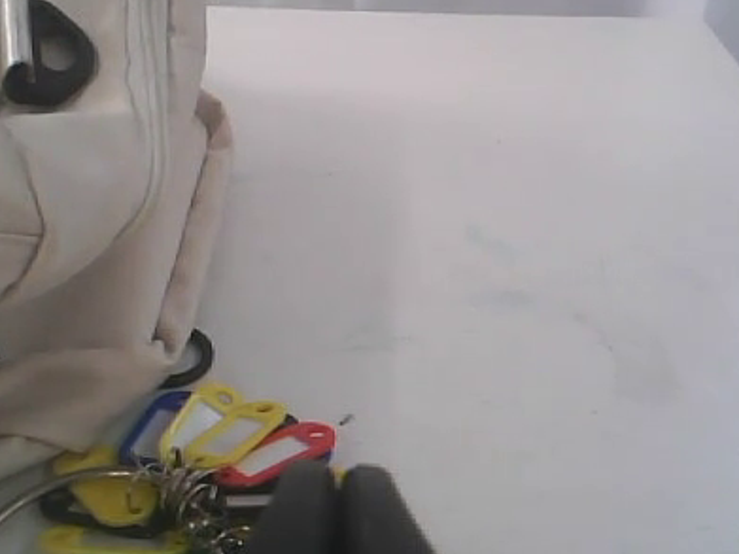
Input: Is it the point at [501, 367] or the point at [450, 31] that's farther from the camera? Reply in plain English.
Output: The point at [450, 31] is the farther one.
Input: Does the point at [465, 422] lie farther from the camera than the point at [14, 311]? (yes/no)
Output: yes
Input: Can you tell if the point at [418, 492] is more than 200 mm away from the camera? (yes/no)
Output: yes
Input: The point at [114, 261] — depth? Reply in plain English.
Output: It's 307 mm away.
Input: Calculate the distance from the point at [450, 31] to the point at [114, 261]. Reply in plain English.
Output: They're about 441 mm apart.
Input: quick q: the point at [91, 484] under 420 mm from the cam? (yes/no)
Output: yes
